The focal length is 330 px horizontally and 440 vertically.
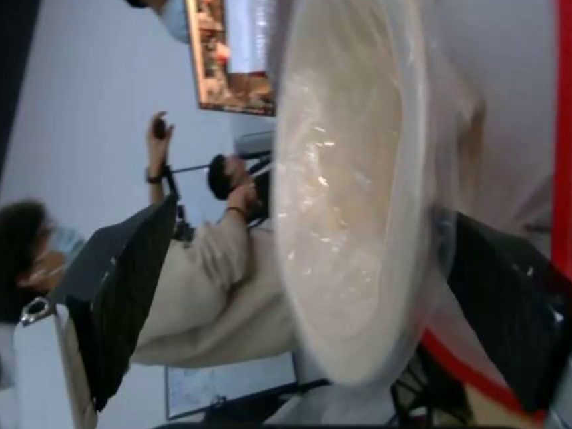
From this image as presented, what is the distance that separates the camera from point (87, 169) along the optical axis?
3.118 metres

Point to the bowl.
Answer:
(348, 192)

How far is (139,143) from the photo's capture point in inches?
127.72

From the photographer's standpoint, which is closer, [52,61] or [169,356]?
[169,356]

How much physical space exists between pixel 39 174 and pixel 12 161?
0.957 feet

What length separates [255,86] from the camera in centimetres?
146.3

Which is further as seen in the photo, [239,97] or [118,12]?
[118,12]

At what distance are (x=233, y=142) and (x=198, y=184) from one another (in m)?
0.513

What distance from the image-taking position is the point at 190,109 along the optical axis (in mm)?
3400

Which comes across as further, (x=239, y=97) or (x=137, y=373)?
(x=137, y=373)

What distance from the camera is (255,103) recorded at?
1543 millimetres

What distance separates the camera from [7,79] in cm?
317.5

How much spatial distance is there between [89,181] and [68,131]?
50.8cm

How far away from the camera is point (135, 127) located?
3.291m

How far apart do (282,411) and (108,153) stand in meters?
2.746

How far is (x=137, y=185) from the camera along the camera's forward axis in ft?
10.233

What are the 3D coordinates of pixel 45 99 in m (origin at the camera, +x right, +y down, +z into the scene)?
(-2.493, -0.891, 3.245)

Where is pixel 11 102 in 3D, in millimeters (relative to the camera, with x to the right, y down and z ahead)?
(-2804, -857, 3183)
